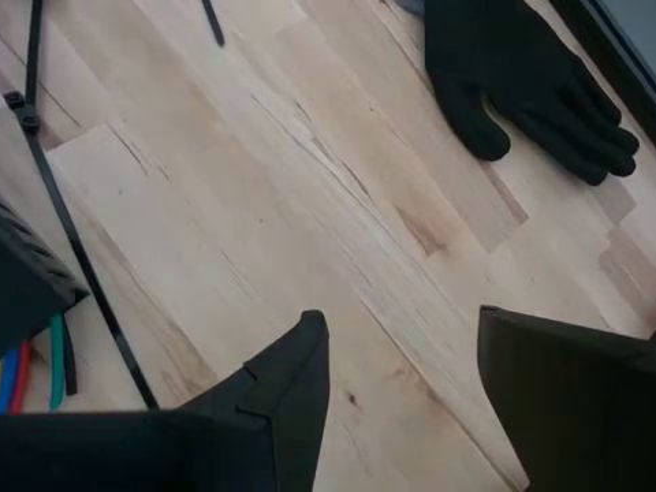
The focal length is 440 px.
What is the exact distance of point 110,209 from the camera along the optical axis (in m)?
0.247

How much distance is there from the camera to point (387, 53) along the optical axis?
301mm

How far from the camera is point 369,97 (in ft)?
0.957

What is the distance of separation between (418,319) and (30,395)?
8.14 inches

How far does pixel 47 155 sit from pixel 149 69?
0.074m

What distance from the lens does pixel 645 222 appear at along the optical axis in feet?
1.052

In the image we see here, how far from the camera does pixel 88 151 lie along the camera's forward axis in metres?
0.250

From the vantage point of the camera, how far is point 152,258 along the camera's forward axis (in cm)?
24.6

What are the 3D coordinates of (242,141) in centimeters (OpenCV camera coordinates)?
(-5.0, -6.2, 26.9)

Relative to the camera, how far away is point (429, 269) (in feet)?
0.912

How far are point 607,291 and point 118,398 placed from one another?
31.8 cm

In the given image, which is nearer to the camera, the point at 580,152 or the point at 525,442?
the point at 525,442

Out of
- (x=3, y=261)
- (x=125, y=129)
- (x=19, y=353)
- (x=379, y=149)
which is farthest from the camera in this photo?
(x=379, y=149)

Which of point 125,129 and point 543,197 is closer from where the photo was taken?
point 125,129

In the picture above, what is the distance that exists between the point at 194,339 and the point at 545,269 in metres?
0.231

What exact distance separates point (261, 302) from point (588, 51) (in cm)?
31.9

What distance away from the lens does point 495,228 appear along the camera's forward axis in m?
0.293

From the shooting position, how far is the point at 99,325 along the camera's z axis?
0.769 feet

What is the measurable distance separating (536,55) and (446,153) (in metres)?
0.101

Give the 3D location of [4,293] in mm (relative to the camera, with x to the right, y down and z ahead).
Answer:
(-110, 16, 159)

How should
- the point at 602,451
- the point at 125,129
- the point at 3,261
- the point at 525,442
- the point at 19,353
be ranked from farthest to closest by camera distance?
the point at 125,129 → the point at 19,353 → the point at 3,261 → the point at 525,442 → the point at 602,451

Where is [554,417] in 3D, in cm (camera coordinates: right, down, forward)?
(4.0, 3.0, 7.4)

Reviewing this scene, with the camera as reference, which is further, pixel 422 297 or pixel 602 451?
pixel 422 297
